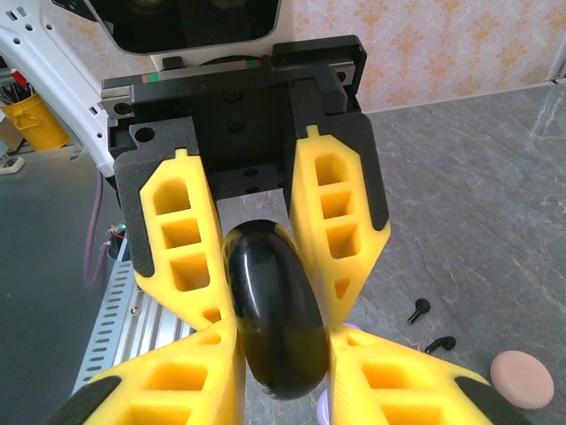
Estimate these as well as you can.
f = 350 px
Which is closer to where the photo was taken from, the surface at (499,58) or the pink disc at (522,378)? the pink disc at (522,378)
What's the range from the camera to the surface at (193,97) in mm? 113 millimetres
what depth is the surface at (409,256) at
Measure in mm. 439 millimetres
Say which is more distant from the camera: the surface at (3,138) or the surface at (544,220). the surface at (3,138)
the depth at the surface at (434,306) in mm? 390 millimetres
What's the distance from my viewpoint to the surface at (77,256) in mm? 527 millimetres
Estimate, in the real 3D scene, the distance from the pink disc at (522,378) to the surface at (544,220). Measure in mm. 227 millimetres
